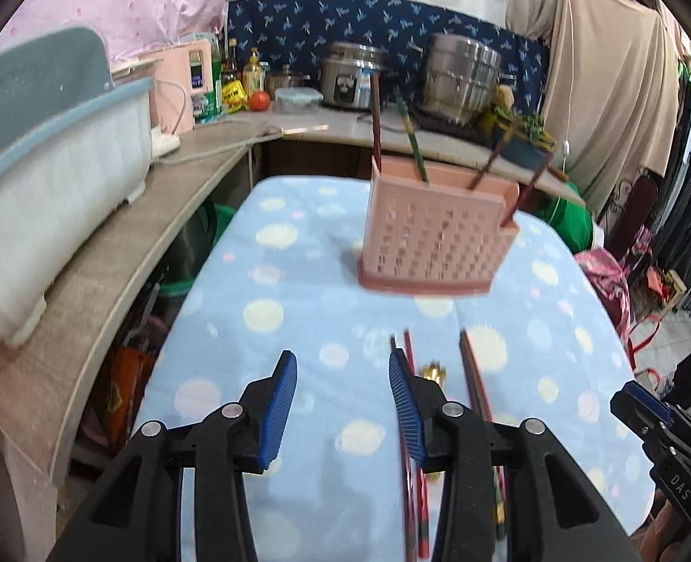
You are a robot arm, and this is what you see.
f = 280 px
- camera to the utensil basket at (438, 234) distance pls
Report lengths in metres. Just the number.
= 0.285
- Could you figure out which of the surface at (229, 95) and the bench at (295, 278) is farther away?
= surface at (229, 95)
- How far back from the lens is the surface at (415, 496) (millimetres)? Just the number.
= 182
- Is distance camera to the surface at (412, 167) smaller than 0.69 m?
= yes
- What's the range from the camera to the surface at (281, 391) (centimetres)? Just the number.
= 9.2
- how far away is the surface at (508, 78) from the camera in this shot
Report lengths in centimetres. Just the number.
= 83.7
